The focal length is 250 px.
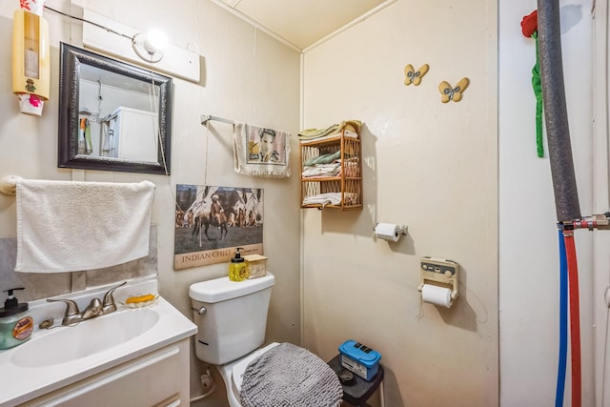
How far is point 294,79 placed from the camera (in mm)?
1729

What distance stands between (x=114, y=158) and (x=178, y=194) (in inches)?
11.3

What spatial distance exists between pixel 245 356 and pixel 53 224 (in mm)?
974

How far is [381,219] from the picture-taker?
1.35 metres

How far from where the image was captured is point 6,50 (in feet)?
2.76

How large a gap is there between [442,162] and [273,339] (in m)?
1.42

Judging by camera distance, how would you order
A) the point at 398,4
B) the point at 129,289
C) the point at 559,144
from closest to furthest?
the point at 559,144
the point at 129,289
the point at 398,4

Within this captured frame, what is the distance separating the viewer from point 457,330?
110 centimetres

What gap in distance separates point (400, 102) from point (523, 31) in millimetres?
489

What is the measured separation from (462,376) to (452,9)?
1617 mm

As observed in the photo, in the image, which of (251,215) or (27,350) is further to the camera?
(251,215)

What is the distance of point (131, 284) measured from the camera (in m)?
1.08

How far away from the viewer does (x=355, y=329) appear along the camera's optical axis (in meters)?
1.46

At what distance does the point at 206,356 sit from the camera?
118cm

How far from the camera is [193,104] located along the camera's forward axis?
1.27 metres

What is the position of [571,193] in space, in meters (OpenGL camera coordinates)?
(0.67, 0.03, -0.63)

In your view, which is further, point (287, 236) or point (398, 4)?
point (287, 236)

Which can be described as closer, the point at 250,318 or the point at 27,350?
the point at 27,350

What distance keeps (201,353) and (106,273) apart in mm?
562

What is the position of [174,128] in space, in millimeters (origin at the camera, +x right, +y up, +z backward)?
(-628, 364, -1205)

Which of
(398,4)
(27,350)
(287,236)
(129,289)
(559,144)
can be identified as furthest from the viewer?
(287,236)

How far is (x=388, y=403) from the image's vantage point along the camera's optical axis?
1314 millimetres

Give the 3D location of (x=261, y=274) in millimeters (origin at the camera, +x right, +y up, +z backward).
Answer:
(-232, -383, -1338)
